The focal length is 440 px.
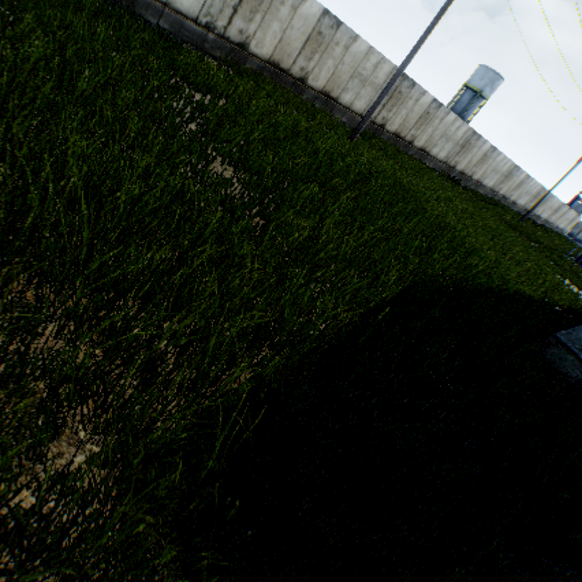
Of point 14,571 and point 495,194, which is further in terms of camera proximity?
point 495,194

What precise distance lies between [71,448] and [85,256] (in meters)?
1.37

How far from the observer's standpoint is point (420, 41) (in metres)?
14.8

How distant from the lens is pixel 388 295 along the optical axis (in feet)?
21.3

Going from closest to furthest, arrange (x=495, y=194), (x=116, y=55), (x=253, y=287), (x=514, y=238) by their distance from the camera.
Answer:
(x=253, y=287) → (x=116, y=55) → (x=514, y=238) → (x=495, y=194)

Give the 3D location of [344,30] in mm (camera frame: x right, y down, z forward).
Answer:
(2309, -11286, 17889)

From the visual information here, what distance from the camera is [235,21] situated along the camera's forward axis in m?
14.8

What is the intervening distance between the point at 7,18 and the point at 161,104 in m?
2.44

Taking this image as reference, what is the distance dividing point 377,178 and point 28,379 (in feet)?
39.6

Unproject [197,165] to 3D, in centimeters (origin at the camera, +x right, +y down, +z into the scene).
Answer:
(-140, -188, 623)

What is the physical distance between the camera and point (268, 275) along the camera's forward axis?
16.1 ft

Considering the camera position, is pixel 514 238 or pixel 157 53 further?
pixel 514 238

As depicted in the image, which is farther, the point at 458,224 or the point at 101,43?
the point at 458,224

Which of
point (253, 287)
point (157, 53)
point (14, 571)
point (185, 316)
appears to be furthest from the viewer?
point (157, 53)

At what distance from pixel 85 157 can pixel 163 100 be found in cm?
369

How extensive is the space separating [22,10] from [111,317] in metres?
7.84

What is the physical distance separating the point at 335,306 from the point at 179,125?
4240 millimetres

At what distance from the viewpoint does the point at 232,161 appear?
7.54m

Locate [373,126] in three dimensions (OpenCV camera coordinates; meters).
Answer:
(4.55, -9.26, 23.75)

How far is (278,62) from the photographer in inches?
676

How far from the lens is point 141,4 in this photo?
12.7 meters

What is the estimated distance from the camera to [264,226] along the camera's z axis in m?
5.89

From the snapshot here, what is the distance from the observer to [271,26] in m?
15.8
